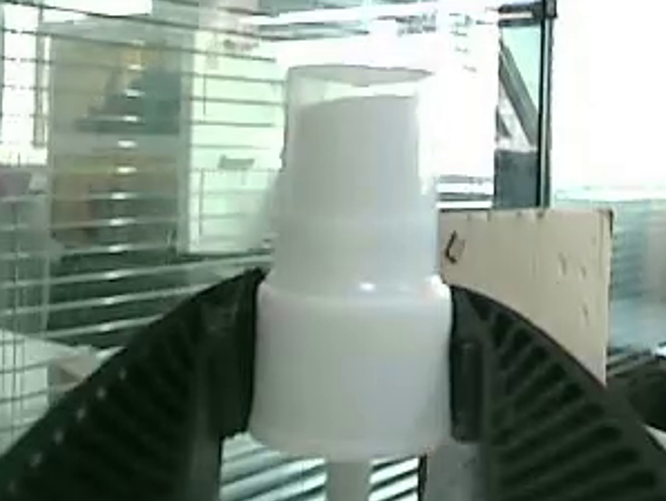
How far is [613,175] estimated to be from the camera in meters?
1.669

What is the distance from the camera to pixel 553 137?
149.8 centimetres

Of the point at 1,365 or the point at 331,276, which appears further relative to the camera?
the point at 1,365

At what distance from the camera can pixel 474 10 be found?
1.303 m

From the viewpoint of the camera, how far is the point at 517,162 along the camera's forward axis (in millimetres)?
1420

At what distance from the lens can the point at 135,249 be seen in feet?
3.067

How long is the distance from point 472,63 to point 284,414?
1.233 m

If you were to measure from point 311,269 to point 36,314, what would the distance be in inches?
31.03

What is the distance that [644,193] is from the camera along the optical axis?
5.802ft

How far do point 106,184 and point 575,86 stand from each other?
877 mm

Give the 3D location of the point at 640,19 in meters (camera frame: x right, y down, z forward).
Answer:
(0.537, -0.403, 1.705)

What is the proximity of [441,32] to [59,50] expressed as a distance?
1.820ft

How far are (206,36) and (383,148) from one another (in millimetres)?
875

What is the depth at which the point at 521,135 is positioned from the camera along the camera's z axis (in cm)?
142.5

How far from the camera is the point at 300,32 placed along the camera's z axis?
1.062m

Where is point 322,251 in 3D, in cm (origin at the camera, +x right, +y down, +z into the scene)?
(-0.1, 0.0, 12.4)

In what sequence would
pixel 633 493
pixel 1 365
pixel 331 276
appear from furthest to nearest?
pixel 1 365 > pixel 331 276 > pixel 633 493

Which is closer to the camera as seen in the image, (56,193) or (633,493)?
(633,493)

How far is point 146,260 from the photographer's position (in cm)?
94.8

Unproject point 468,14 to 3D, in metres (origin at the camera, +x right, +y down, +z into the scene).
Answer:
(0.177, -0.309, 1.294)

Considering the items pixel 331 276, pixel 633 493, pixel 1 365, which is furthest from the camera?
pixel 1 365

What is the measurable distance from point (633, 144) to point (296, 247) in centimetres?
168.5

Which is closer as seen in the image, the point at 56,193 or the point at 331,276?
the point at 331,276
